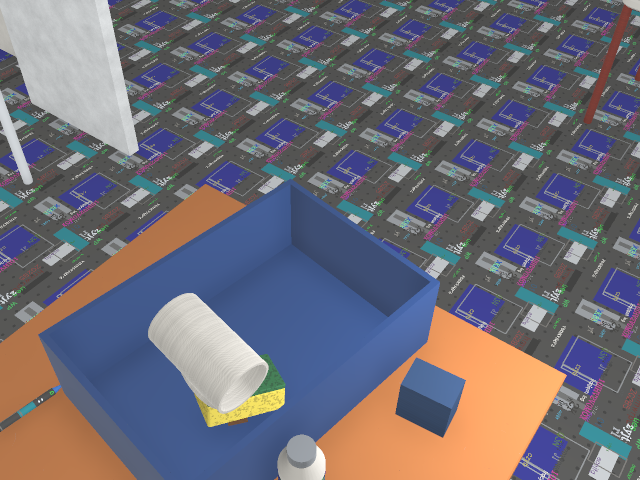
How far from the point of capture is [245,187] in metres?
2.148

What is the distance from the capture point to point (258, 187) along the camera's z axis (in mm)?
2149

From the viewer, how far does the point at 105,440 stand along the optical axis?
2.626 feet

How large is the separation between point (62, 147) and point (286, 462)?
72.22 inches

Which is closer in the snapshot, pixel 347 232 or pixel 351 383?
pixel 351 383

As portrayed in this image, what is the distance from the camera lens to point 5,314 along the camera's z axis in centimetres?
178.8

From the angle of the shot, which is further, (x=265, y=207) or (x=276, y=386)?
(x=265, y=207)

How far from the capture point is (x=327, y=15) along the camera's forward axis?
114.69 inches

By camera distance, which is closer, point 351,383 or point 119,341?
point 351,383

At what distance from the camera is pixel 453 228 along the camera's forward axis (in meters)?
2.039

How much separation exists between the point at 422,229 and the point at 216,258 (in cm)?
120.1

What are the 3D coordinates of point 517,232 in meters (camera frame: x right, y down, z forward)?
(0.575, -0.022, 2.033)

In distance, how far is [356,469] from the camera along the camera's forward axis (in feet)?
2.592

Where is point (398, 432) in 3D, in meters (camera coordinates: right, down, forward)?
(0.093, 0.227, 0.823)

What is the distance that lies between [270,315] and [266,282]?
2.32 inches

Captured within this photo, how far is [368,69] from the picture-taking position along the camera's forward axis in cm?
262.9

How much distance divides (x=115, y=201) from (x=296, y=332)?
4.370 ft
